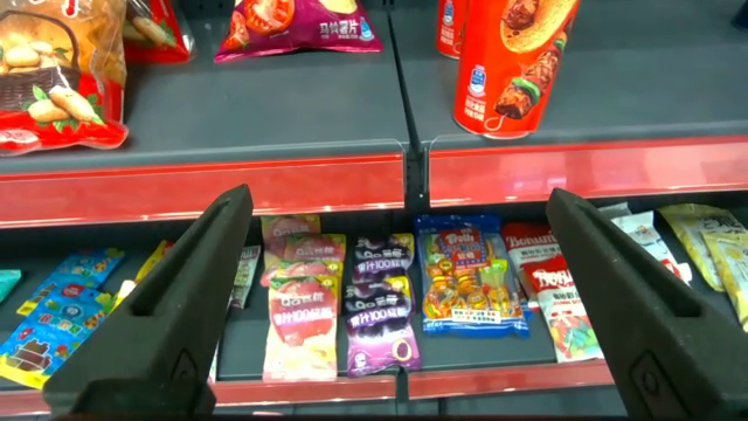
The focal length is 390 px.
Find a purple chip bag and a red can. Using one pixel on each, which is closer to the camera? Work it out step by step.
Purple chip bag: at (382, 346), depth ≈ 56.3 cm
Red can: at (518, 29), depth ≈ 22.0 cm
Compare the depths: 22.0 < 56.3
Closer to the camera: red can
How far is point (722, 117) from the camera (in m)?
0.280
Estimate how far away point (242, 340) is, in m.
0.593
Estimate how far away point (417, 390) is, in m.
0.558
